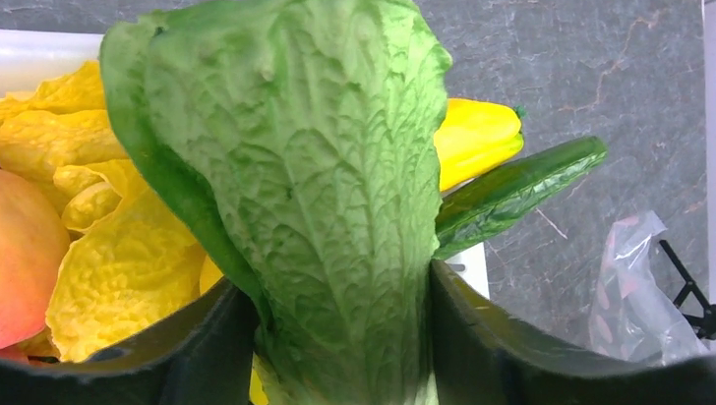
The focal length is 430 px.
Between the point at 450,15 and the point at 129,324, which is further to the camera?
the point at 450,15

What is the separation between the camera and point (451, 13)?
0.420m

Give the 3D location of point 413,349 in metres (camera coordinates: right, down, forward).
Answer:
(0.014, 0.038, 0.109)

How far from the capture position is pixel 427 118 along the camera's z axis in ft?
0.335

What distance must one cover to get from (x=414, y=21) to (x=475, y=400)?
0.081 metres

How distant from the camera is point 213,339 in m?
0.085

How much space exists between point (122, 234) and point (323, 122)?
103 millimetres

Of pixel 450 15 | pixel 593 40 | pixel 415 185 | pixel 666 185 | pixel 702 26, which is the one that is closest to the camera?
pixel 415 185

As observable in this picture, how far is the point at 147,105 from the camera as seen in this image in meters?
0.089

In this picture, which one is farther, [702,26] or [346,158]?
[702,26]

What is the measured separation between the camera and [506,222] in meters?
0.201

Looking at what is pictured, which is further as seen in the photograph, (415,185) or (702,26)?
(702,26)

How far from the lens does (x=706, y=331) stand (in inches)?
21.67

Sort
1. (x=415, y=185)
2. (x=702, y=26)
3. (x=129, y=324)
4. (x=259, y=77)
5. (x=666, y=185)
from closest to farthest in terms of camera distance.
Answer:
(x=259, y=77) < (x=415, y=185) < (x=129, y=324) < (x=666, y=185) < (x=702, y=26)

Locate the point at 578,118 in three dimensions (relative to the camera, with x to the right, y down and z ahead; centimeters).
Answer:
(26.4, -10.1, 51.4)

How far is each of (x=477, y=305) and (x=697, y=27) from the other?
0.786 m

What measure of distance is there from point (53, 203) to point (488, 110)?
7.13 inches

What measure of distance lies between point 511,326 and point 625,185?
57.4cm

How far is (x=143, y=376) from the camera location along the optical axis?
0.057 metres

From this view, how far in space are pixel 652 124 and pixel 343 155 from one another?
25.79 inches

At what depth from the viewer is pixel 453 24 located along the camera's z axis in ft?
1.380

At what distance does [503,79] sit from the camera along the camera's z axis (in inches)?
17.84

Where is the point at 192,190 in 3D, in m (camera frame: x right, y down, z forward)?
(-0.038, -0.003, 0.096)
